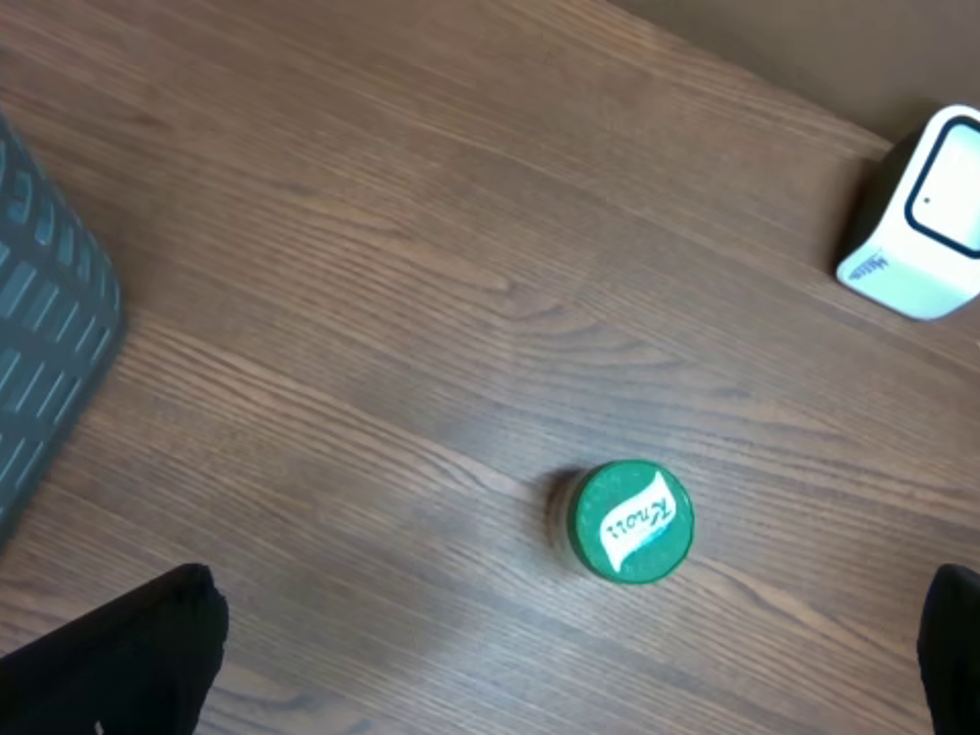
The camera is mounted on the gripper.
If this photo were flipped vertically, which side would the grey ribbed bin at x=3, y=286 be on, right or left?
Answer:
left
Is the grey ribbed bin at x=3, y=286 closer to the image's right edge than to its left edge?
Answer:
no
